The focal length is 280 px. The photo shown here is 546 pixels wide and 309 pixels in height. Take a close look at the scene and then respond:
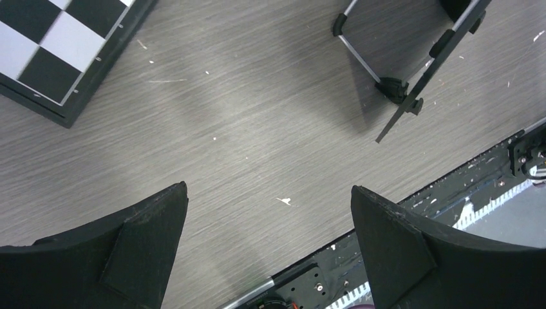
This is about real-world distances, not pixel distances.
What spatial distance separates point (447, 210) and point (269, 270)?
1.086ft

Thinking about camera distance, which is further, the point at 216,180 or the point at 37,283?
the point at 216,180

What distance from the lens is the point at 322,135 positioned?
1.205 ft

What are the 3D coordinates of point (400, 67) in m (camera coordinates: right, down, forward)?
(0.175, -0.122, 0.380)

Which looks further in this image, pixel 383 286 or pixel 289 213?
pixel 289 213

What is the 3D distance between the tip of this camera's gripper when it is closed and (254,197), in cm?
21.2

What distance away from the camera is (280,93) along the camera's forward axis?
334 mm

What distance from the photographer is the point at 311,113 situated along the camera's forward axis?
0.354 m

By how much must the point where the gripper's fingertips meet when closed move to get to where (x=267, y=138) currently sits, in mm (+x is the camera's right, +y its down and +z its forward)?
(-4, -39, 194)

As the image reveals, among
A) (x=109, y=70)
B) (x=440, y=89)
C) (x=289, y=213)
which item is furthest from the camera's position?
(x=440, y=89)

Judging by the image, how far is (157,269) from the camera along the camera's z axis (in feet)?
0.363

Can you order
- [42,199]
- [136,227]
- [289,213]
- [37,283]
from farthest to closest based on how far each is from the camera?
[289,213] > [42,199] > [136,227] > [37,283]

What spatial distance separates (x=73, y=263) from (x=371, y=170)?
0.396m

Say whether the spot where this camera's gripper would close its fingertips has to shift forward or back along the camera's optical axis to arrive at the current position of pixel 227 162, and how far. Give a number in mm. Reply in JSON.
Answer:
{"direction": "forward", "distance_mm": 185}

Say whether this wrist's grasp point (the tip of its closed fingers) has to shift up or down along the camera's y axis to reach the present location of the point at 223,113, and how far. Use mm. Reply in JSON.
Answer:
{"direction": "up", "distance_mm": 66}

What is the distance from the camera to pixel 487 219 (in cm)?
53.1

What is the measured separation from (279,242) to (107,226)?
0.324 metres

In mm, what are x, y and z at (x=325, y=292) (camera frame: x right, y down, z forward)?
(82, 211, 429)

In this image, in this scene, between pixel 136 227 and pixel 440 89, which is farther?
pixel 440 89

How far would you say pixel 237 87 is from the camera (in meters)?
0.315

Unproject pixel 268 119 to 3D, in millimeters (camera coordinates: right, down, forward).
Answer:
(-5, -45, 337)

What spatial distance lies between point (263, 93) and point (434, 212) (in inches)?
14.66

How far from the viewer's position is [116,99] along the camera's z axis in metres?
0.278

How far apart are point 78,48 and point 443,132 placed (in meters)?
0.488

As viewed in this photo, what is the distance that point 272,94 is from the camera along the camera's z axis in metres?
0.331

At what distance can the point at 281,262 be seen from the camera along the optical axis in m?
0.399

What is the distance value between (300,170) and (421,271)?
0.957 feet
